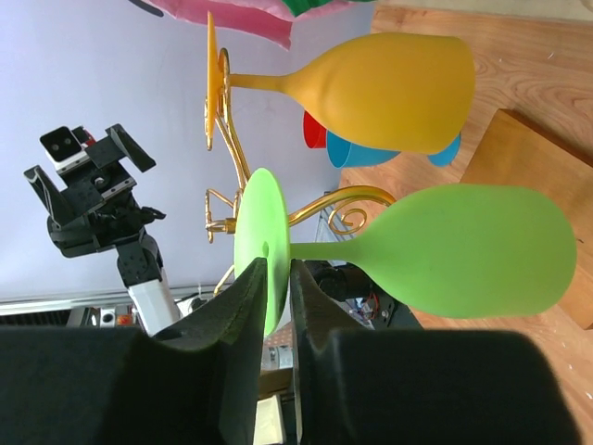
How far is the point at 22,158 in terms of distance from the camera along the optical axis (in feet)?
2.408

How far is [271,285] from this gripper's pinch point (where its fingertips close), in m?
0.008

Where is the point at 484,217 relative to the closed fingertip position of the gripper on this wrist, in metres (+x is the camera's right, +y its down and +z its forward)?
(0.101, -0.021, 0.029)

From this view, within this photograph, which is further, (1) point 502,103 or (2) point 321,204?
(1) point 502,103

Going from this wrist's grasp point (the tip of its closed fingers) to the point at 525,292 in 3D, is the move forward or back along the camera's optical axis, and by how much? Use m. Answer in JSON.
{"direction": "forward", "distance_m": 0.028}

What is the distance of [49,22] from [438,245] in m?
0.769

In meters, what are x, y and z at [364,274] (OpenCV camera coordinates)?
(0.140, 0.108, 0.716)

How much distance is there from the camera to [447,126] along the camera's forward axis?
0.239m

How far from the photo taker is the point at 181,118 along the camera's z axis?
776mm

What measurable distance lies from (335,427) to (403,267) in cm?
15.2

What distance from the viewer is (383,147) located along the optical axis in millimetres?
246

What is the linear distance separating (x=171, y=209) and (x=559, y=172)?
2.539 feet

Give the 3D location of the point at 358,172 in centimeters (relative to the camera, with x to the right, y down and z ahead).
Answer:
(14.1, -10.3, 79.0)

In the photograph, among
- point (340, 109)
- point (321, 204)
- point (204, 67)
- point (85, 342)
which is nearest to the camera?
point (85, 342)

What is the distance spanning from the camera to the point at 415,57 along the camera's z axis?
228 millimetres

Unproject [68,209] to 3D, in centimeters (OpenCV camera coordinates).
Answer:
(-28.9, -1.3, 45.8)

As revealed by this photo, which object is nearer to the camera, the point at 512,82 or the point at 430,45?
the point at 430,45

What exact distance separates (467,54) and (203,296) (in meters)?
0.910

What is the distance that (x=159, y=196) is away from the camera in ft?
2.807

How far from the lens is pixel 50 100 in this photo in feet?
2.273

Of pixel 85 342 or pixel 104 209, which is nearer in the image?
pixel 85 342

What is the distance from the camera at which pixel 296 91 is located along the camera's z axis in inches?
9.48

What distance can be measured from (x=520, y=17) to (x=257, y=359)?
0.449 m

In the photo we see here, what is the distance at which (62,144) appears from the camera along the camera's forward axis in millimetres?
506

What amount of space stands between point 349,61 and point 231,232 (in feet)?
0.481

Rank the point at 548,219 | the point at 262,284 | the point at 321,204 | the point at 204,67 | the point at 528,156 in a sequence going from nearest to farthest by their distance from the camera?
1. the point at 262,284
2. the point at 548,219
3. the point at 321,204
4. the point at 528,156
5. the point at 204,67

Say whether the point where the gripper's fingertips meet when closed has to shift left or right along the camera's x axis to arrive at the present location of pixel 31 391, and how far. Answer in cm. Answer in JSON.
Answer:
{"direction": "left", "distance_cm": 1.6}
